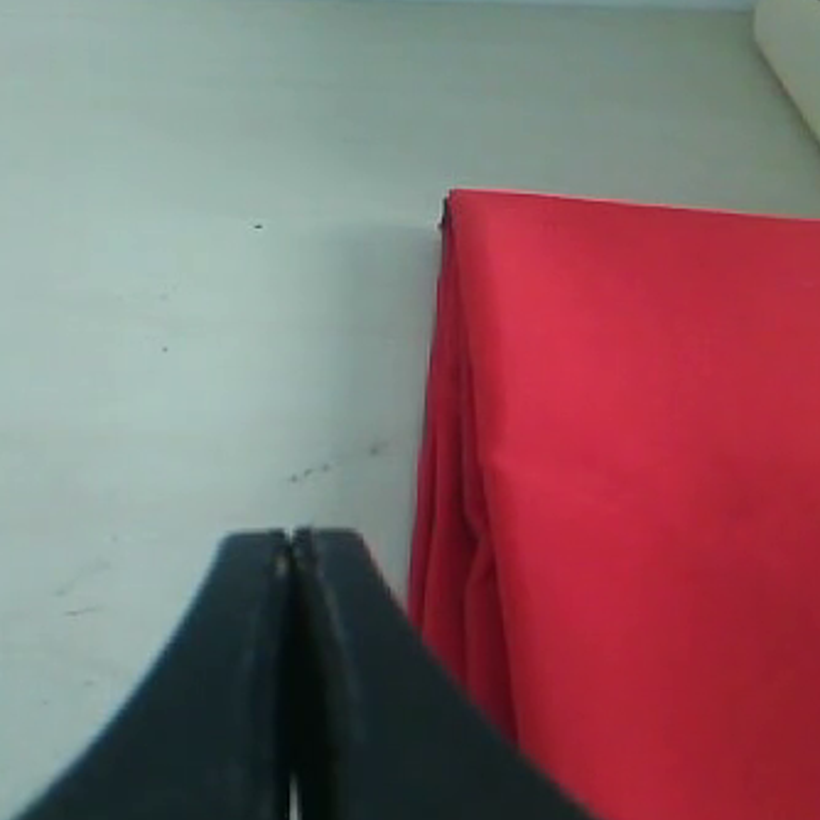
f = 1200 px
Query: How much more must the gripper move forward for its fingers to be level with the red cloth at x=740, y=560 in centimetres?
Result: 17.7
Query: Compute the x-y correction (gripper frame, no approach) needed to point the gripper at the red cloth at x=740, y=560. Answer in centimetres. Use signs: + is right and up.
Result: 12.0, -10.7
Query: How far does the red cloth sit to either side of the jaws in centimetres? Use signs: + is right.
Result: 12.0
